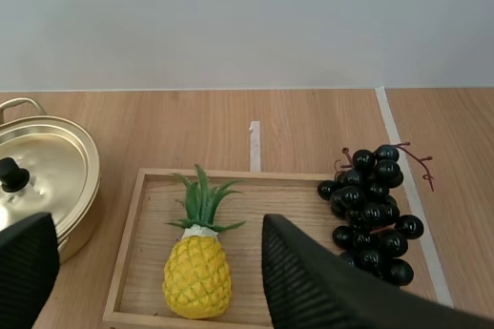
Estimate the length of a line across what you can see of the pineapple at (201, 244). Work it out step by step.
Actual size: about 11.1 cm
Opposite edges: (190, 317), (211, 188)
Size in pixels = sqrt((211 - 190)^2 + (317 - 188)^2) = 131 px
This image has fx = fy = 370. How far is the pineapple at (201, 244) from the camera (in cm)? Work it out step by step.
Distance from the camera = focal length * actual size / size in pixels = 370 * 11.1 / 131 = 31.4 cm
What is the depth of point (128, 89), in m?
0.537
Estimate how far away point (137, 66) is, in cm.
50.0
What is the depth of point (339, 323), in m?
0.065
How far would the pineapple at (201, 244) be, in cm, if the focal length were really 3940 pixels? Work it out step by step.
Distance from the camera = focal length * actual size / size in pixels = 3940 * 11.1 / 131 = 333.8 cm
